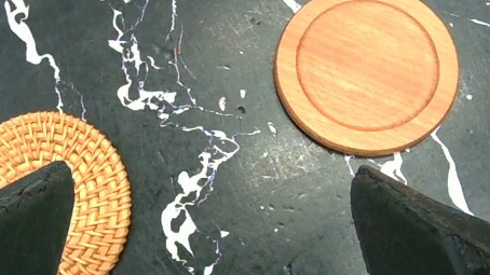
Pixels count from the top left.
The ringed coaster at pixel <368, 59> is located 4.8 inches from the end effector's fingertips.
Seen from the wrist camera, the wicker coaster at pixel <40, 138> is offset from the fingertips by 3.5 inches left.
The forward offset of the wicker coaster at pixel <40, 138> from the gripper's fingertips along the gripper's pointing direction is 2.5 inches.
